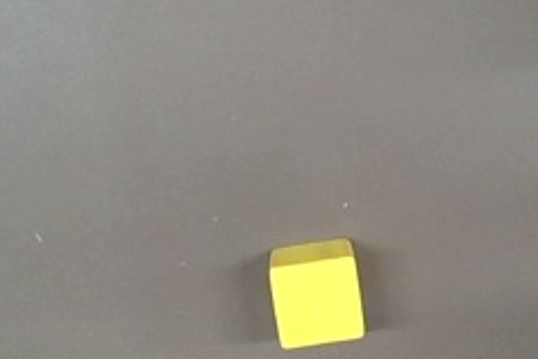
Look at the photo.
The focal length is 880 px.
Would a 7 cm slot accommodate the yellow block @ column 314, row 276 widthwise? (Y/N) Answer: Y
